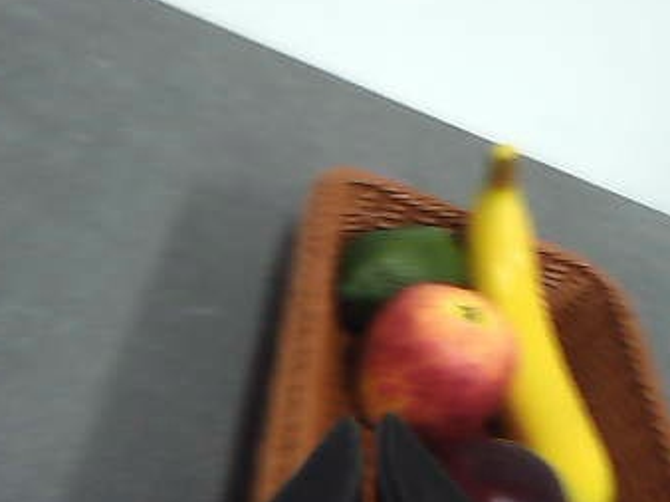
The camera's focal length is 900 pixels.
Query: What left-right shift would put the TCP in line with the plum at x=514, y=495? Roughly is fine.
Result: 2 inches to the right
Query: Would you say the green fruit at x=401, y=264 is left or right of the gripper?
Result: Right
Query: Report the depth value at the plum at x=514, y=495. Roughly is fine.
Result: Roughly 13 inches
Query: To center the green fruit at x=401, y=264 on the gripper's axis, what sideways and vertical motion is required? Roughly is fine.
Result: 1 inch to the right, 4 inches down
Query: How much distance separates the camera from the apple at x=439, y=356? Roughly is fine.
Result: Roughly 15 inches
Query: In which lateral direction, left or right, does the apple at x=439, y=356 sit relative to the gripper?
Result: Right
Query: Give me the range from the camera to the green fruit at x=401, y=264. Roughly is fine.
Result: Roughly 17 inches
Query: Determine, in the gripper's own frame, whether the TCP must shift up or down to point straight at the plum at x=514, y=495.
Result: Down
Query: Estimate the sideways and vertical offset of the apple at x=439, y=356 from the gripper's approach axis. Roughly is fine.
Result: 1 inch to the right, 4 inches down
